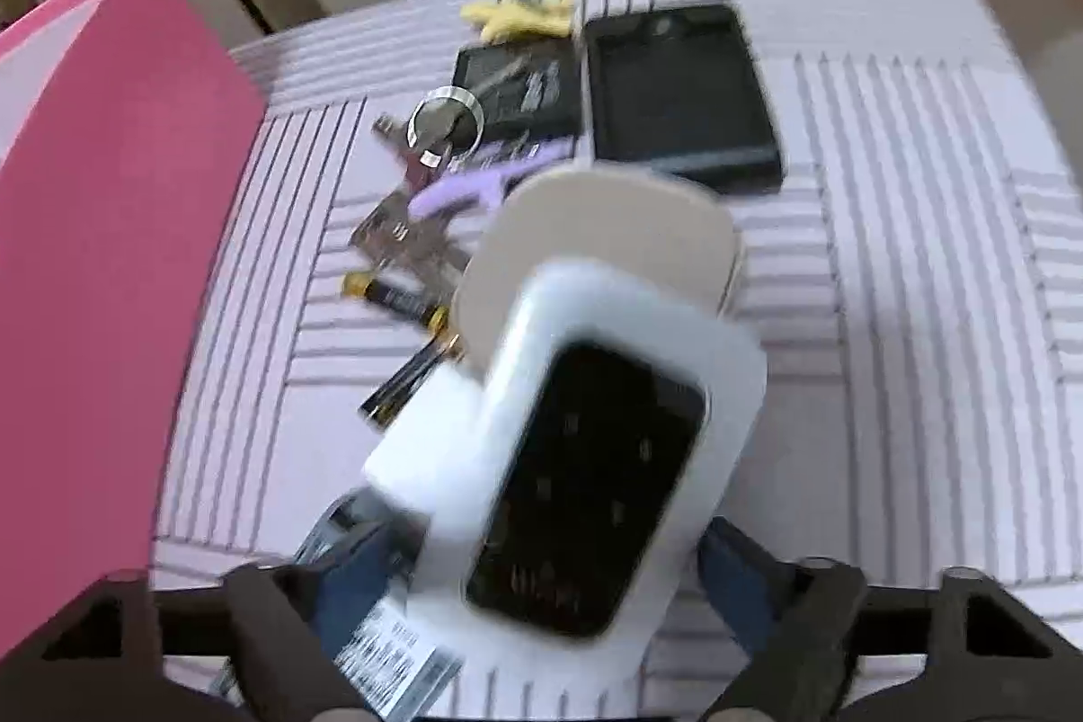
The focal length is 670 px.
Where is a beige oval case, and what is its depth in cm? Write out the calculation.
Location: (624, 227)
Endpoints: (459, 283), (730, 216)
Size in the image = √((730 - 459)² + (283 - 216)²) = 279 px
True size ≈ 7.8 cm
Distance from the camera = focal length · true size / size in the image = 670 · 7.8 / 279 = 18.7 cm
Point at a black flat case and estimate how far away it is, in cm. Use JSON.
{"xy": [678, 93], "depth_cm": 21.7}
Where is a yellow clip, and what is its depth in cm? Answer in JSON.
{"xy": [520, 16], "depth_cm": 25.4}
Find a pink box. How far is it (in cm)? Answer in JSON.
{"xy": [39, 299], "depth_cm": 17.0}
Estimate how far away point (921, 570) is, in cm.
15.6
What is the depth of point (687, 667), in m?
0.162
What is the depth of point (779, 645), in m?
0.072
